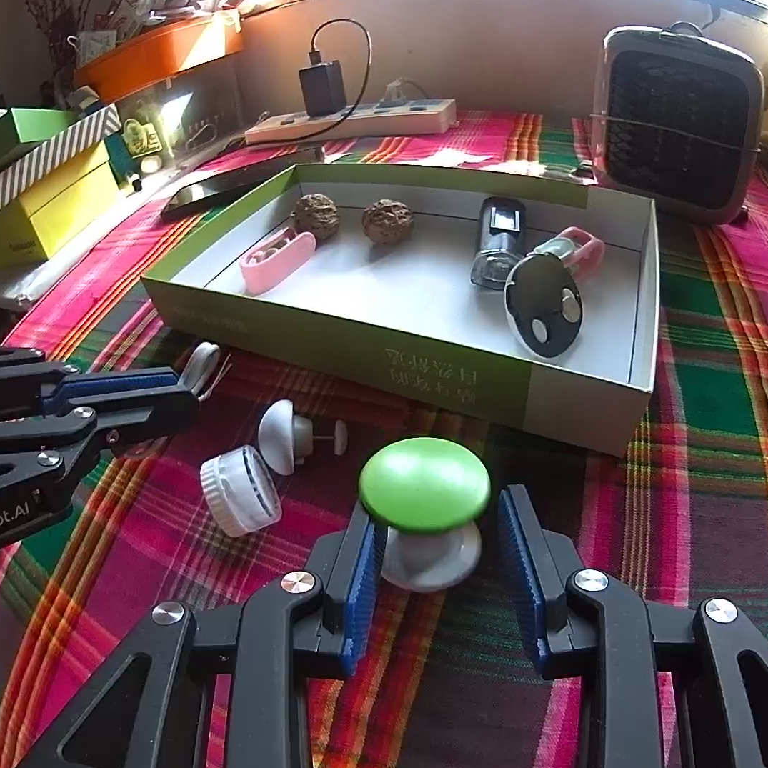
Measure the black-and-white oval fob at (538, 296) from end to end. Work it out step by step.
Real size ≈ 4.0 cm
Opposite edges: (521, 261), (565, 350)
Apparent size = √((565 - 521)² + (350 - 261)²) = 99 px
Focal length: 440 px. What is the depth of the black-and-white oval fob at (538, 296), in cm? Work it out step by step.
Distance from the camera = focal length · real size / apparent size = 440 · 4.0 / 99 = 17.8 cm
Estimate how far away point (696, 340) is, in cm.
18.1
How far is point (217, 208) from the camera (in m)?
0.329
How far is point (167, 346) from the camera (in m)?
0.208
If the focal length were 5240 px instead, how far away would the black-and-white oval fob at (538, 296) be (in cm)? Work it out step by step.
Distance from the camera = focal length · real size / apparent size = 5240 · 4.0 / 99 = 211.7 cm
